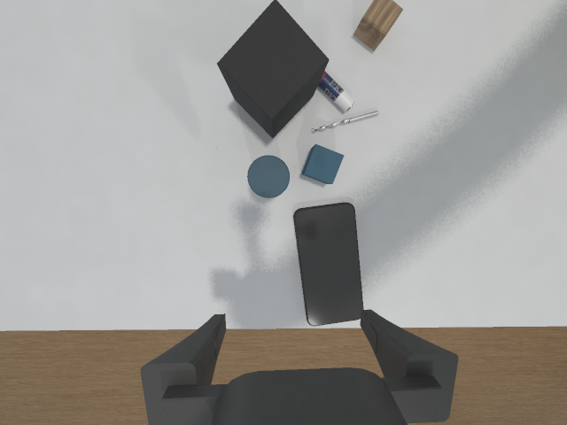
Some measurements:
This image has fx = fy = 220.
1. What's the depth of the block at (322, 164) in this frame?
22.0 cm.
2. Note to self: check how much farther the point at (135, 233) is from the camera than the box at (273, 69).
8.8 cm.
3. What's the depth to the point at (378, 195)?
25.8 cm.
